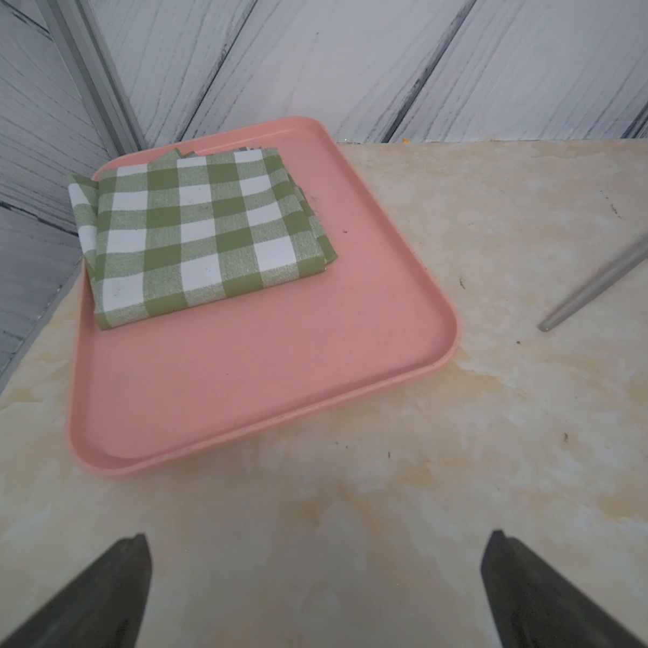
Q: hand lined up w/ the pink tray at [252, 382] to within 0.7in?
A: Nope
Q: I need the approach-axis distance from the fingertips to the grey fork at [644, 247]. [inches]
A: For the fingertips to be even with the grey fork at [644, 247], the arm must advance 7.0in.
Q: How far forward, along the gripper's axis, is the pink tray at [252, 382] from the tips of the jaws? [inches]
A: The along-axis distance from the fingertips to the pink tray at [252, 382] works out to 4.2in.
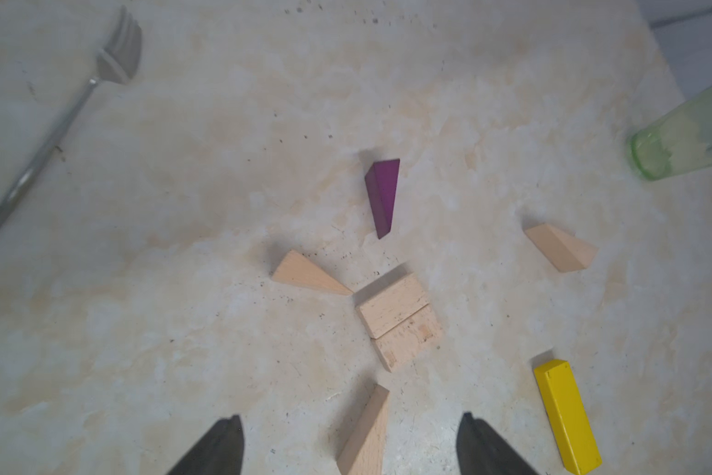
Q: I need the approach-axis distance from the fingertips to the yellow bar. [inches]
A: For the fingertips to be even with the yellow bar, the arm must advance 4.8in.
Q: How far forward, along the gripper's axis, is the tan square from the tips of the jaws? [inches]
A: The along-axis distance from the fingertips to the tan square works out to 5.5in.
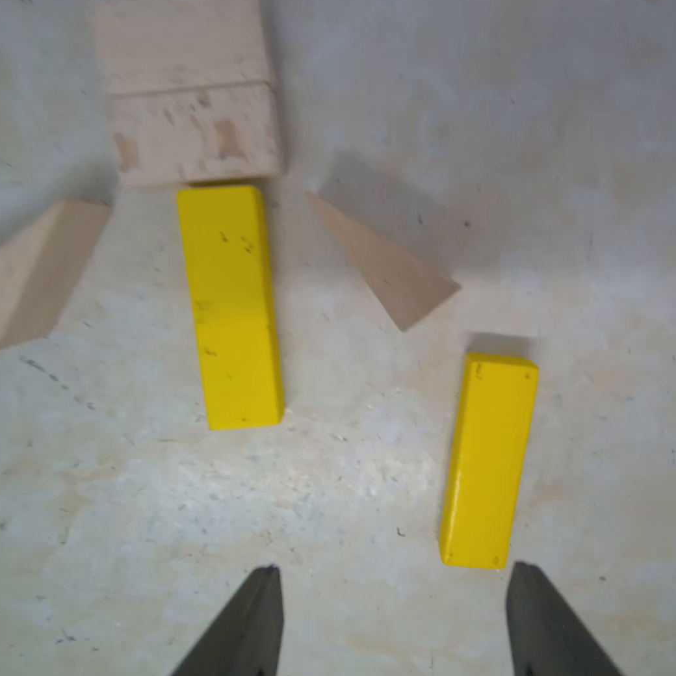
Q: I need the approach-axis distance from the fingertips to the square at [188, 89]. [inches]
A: For the fingertips to be even with the square at [188, 89], the arm must advance 4.4in.
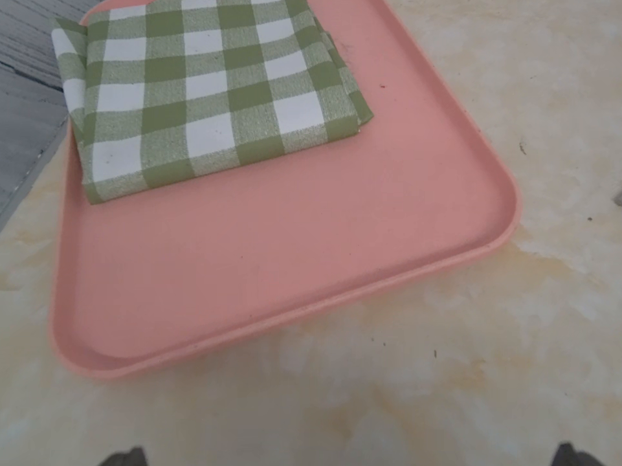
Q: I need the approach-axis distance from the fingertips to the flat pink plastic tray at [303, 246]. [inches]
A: For the fingertips to be even with the flat pink plastic tray at [303, 246], the arm must advance 4.5in.
